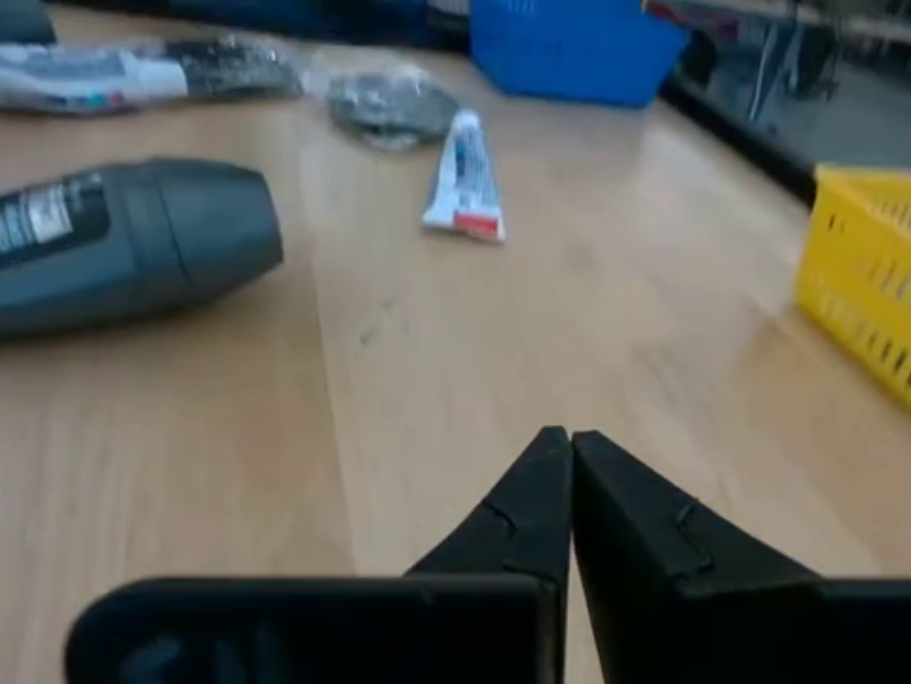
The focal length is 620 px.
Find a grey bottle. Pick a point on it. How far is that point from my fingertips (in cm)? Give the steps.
Where the fingertips would meet: pixel (565, 453), depth ≈ 10.9 cm
Grey bottle: pixel (86, 246), depth ≈ 16.6 cm
Ahead = object depth - fingertip depth = 16.6 - 10.9 = 5.7 cm
Right of the fingertips ≈ -12.4 cm
Down from the fingertips ≈ -4.6 cm
Distance = √(ahead² + right² + down²) = √(5.7² + (-12.4)² + (-4.6)²) = 14.4 cm
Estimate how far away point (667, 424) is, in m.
0.202
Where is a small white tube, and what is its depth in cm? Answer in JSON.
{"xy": [465, 175], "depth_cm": 29.7}
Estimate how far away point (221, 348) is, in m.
0.190
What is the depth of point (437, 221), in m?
0.270
